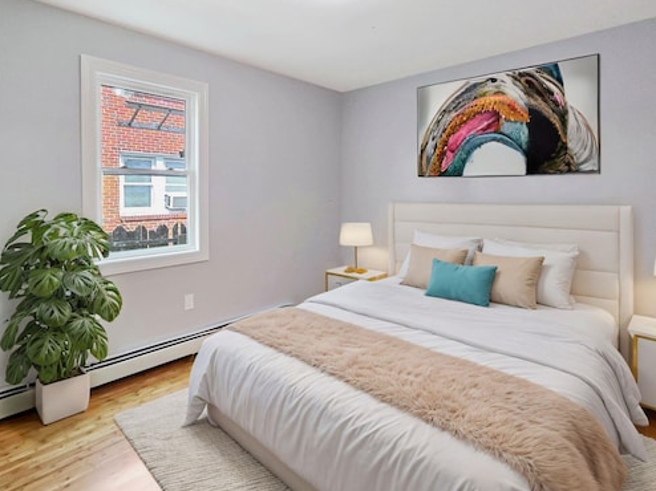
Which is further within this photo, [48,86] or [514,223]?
[514,223]

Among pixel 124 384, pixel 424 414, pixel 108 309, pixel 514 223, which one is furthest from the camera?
pixel 514 223

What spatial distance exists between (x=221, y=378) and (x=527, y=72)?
324 cm

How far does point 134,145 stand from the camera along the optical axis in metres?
2.81

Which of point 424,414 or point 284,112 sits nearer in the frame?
point 424,414

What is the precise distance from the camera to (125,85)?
106 inches

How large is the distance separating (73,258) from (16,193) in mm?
596

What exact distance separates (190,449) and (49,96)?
2.32 meters

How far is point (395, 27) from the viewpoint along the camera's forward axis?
8.92 feet

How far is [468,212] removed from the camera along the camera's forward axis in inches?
138

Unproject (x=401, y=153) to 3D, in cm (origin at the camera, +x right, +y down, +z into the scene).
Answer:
(74, -96, 397)

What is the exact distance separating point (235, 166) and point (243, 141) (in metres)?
0.26

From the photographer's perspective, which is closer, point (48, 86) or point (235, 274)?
point (48, 86)

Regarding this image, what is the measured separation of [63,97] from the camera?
2332 millimetres

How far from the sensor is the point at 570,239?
302 centimetres

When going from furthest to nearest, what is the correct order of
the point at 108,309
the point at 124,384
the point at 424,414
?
the point at 124,384, the point at 108,309, the point at 424,414

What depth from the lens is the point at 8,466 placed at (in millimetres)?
1845

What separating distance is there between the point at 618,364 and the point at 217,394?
6.89ft

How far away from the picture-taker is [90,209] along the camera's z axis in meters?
2.51

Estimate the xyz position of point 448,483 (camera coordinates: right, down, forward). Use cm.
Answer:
(35, 71, 123)

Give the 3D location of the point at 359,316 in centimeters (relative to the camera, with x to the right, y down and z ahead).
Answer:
(18, 44, 246)

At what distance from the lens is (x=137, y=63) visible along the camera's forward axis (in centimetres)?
267

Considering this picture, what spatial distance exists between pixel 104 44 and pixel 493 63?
310cm
